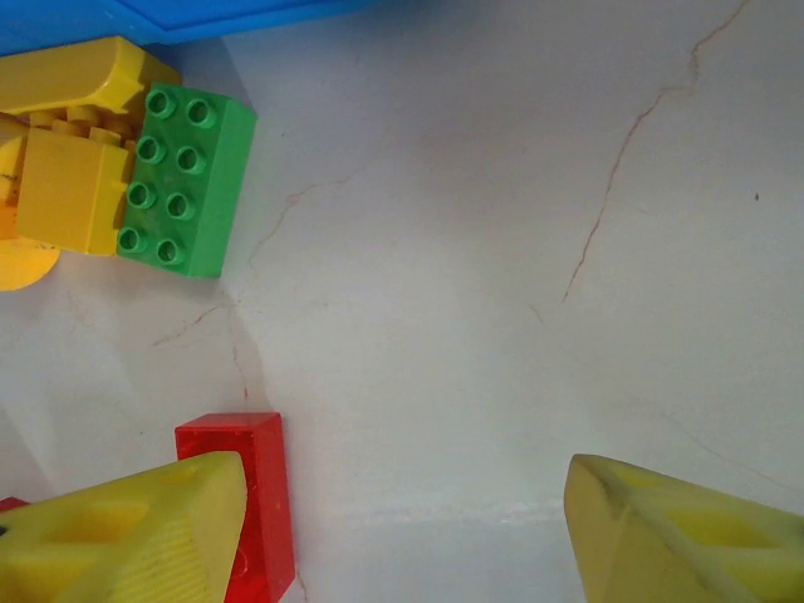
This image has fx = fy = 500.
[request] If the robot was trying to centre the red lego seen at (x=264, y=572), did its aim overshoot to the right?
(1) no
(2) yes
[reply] (2)
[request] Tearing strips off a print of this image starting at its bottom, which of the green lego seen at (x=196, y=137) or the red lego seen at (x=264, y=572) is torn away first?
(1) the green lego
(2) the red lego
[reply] (2)
